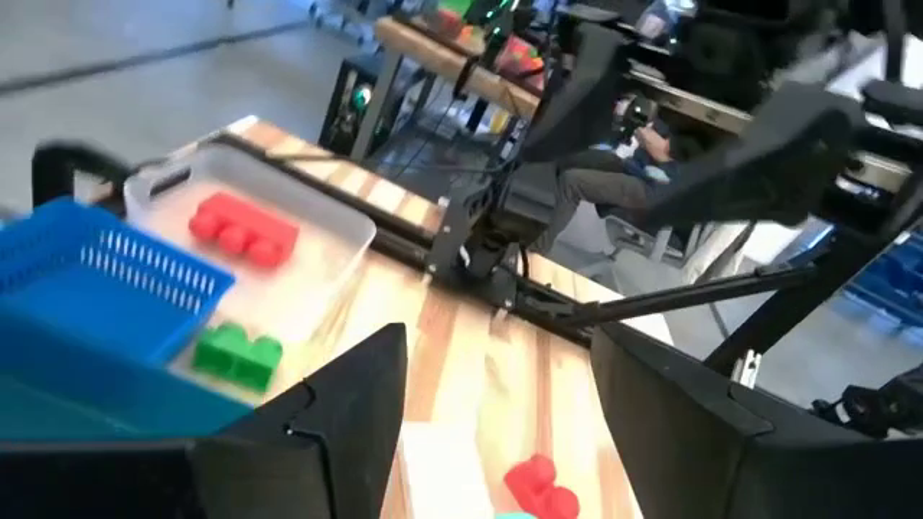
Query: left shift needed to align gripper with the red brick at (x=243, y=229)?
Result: Yes.
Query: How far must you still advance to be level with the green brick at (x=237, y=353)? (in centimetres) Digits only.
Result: 22.6
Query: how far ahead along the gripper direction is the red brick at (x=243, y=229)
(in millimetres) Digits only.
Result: 366
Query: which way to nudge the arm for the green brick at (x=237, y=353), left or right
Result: left
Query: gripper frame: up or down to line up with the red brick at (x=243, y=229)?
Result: down
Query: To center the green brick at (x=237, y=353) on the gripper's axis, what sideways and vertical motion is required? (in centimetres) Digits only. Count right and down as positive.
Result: (-19.2, 13.8)
